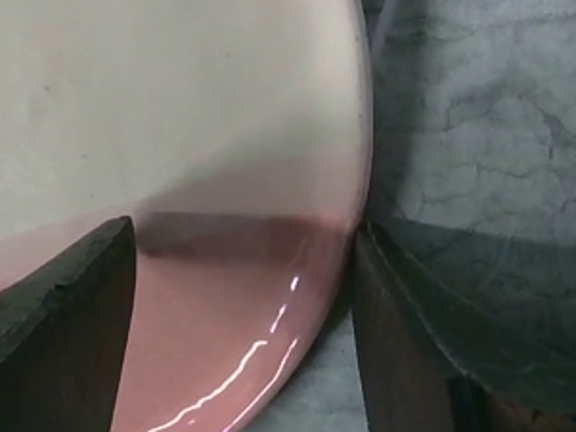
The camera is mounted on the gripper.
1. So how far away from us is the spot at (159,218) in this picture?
Roughly 151 mm.
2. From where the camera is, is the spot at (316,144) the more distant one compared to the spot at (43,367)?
yes
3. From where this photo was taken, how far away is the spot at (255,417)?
The camera is 182 mm from the spot at (255,417).
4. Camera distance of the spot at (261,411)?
Roughly 181 mm.
